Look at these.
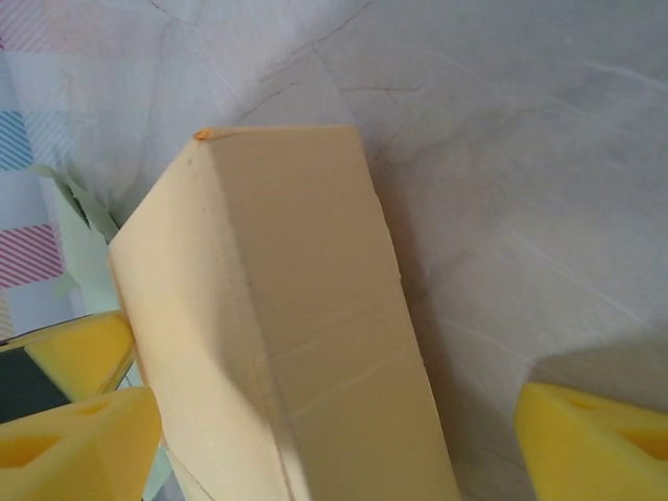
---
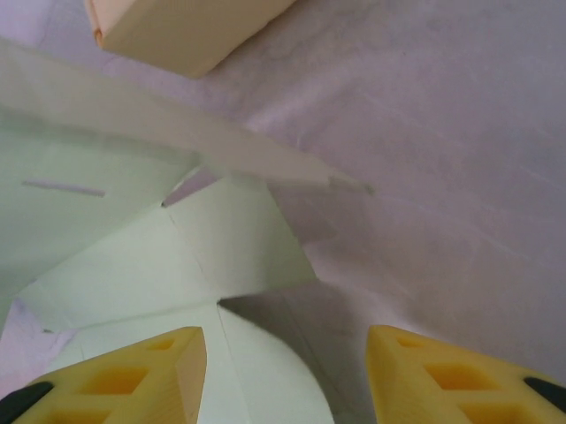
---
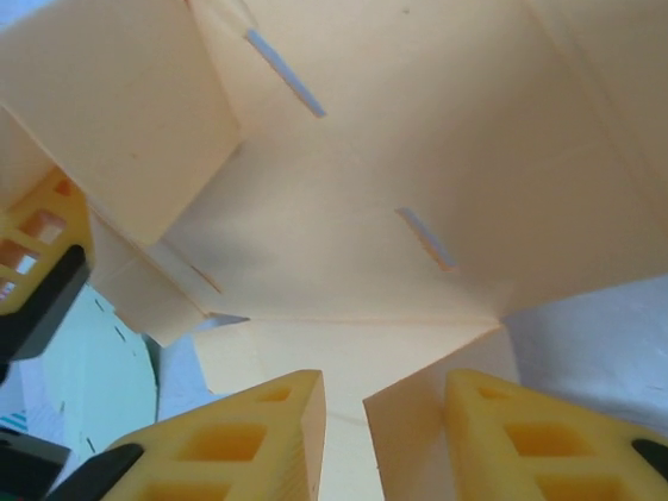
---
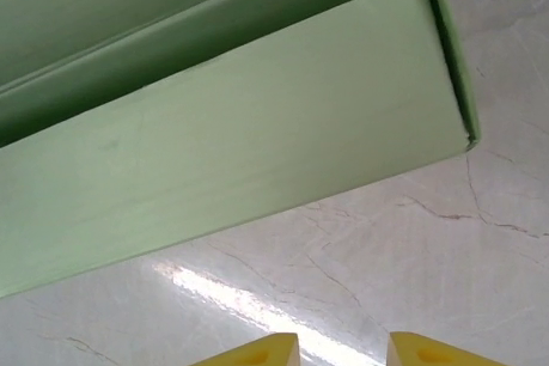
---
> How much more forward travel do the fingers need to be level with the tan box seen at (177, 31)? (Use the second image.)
4.8 centimeters
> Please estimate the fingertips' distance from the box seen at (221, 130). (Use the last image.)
5.5 centimeters
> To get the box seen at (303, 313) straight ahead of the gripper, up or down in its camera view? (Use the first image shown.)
up
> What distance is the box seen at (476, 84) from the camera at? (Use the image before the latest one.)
13.0 centimeters
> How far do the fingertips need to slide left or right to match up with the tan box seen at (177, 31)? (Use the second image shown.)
left: 3.2 centimeters
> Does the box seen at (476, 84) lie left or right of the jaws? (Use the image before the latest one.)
right
